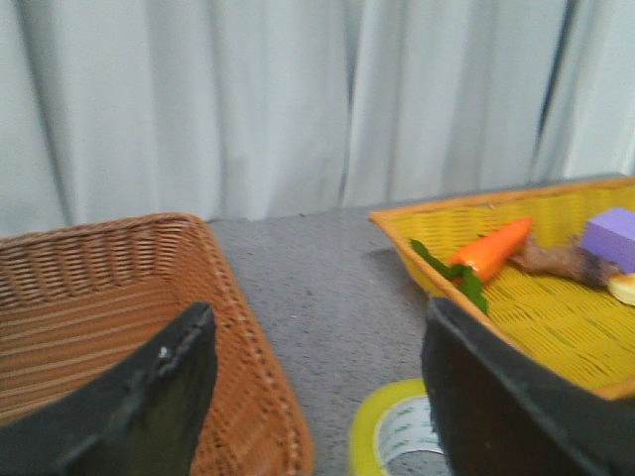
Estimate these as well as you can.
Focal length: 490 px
Question: Suppose a robot must pull the brown basket at column 89, row 292, not push it, so it ends up further off-centre in the image. Which side of the brown basket at column 89, row 292 should the gripper hold, left or right?
Answer: left

Question: If this image were displayed mirrored, would the part of the yellow basket at column 571, row 327 show up on the right or left half?
Answer: left

